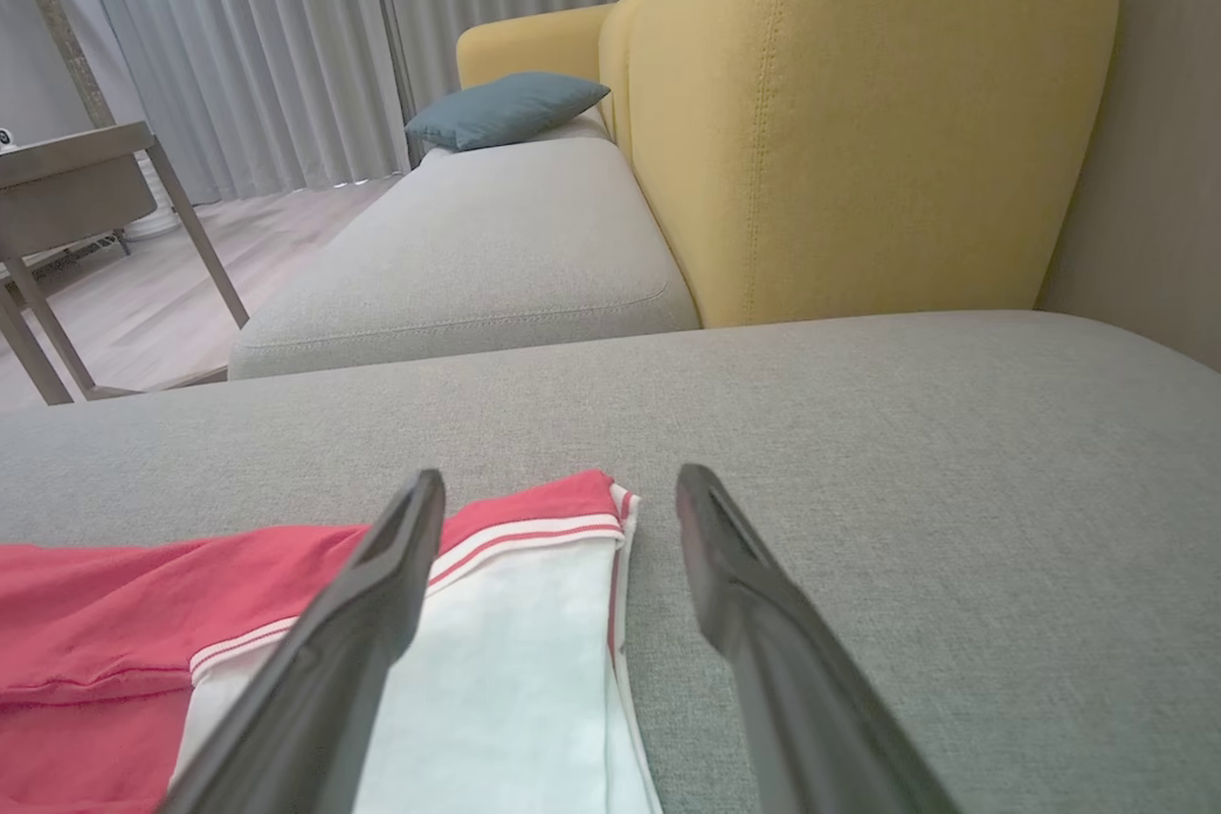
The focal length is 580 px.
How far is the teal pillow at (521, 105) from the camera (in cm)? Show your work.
Real span ≈ 52.0 cm
Opposite edges: (422, 139), (593, 82)
Span in pixels = √((593 − 422)² + (139 − 82)²) = 180 px
Depth = focal length × real span ÷ span in pixels = 580 × 52.0 ÷ 180 = 167.6 cm
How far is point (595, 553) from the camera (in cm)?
22.5
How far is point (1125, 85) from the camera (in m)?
0.43
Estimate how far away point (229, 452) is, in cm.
37.4
